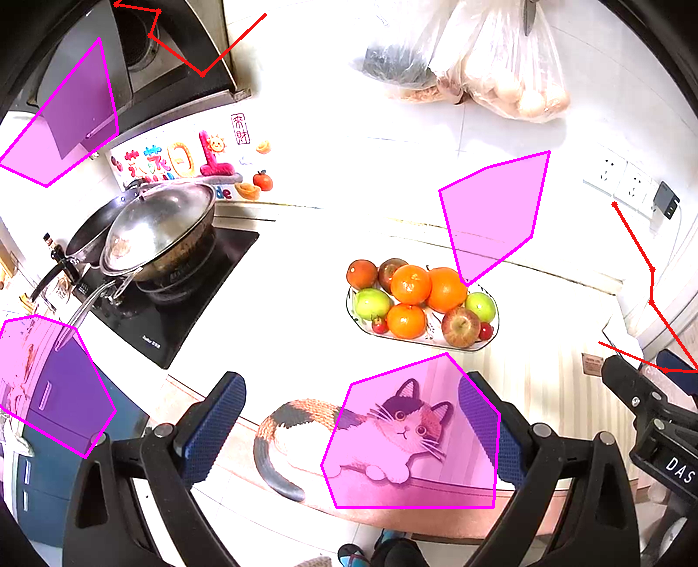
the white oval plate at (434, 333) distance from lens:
44 centimetres
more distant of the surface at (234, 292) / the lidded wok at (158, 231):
the surface at (234, 292)
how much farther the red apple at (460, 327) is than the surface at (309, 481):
7 centimetres
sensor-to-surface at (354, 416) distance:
36 centimetres
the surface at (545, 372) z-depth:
38 centimetres
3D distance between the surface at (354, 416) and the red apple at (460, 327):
21 centimetres
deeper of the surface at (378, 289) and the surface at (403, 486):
the surface at (378, 289)
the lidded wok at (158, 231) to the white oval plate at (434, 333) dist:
55 centimetres
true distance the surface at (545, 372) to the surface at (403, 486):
32 centimetres
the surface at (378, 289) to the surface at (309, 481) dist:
34 centimetres
